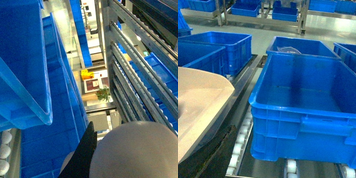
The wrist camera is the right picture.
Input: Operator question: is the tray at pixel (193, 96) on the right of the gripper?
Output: no
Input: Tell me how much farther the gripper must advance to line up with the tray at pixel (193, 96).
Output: about 0.167 m
